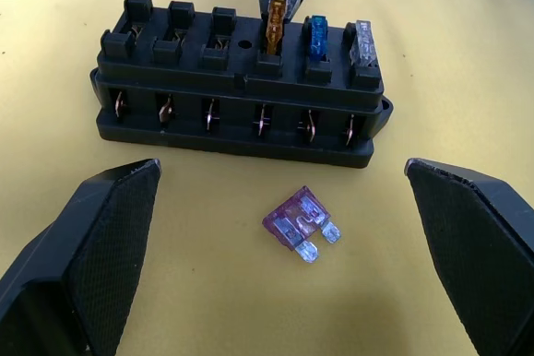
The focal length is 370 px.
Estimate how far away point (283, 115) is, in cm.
11.9
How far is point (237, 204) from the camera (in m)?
0.117
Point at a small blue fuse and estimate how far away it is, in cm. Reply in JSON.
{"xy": [317, 53], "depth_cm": 11.4}
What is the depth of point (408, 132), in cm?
13.7
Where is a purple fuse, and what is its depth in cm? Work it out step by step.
Position in the image: (301, 216)
Endpoints: (283, 243), (324, 209)
Size in the image = √((324 − 283)² + (243 − 209)²) = 53 px
Physical size ≈ 1.7 cm
Depth = focal length × physical size / size in the image = 370 × 1.7 / 53 = 11.9 cm
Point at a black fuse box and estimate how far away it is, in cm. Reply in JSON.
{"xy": [184, 77], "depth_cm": 11.4}
